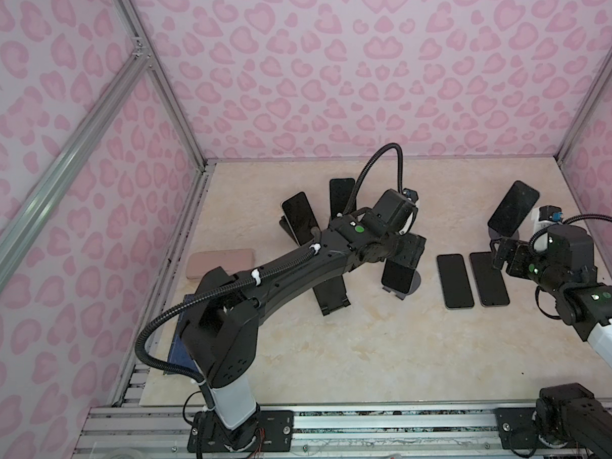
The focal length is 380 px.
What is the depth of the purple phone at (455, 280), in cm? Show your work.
True span ≈ 14.0 cm
Opposite edges: (449, 253), (461, 308)
Apparent span = √((461 − 449)² + (308 − 253)²) = 56 px
Distance from the camera = focal length × true span ÷ apparent span = 380 × 14.0 ÷ 56 = 95.0 cm
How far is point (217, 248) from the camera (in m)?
1.02
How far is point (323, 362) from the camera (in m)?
0.84
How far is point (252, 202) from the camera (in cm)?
111.8
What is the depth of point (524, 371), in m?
0.83
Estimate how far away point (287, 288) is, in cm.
50.3
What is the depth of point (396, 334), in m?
0.88
